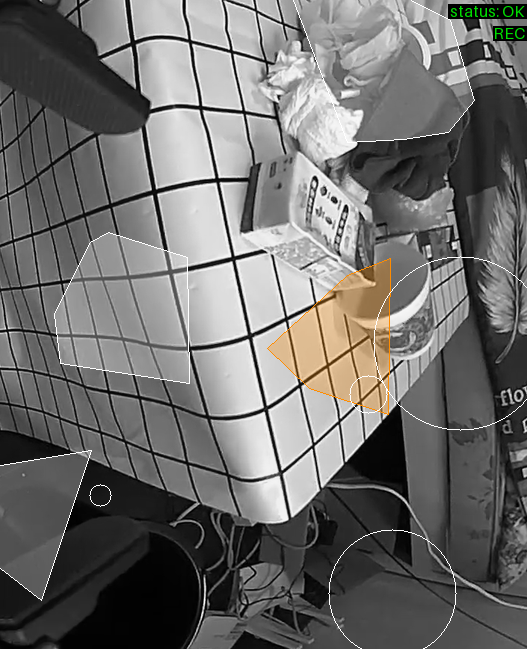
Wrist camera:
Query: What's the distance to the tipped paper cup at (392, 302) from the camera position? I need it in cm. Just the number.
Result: 31.9
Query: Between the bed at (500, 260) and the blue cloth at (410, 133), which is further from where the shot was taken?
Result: bed
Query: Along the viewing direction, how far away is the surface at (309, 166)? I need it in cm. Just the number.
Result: 26.3
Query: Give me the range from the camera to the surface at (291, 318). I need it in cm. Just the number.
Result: 30.0
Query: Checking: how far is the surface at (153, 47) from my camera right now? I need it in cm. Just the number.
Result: 22.1
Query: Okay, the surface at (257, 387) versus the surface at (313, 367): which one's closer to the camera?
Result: surface at (257, 387)
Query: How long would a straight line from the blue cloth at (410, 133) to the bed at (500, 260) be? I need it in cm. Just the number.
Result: 44.4
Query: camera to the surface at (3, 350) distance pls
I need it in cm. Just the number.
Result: 46.5
